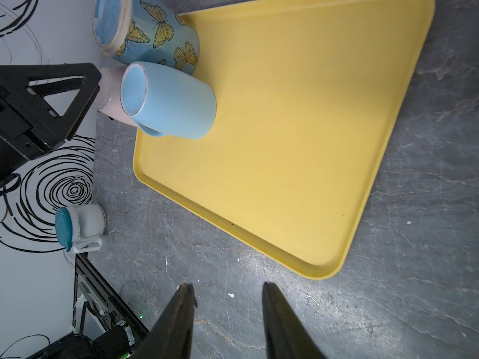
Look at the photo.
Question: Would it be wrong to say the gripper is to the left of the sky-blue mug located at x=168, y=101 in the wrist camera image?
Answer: yes

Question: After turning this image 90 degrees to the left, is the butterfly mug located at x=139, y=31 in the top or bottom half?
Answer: bottom

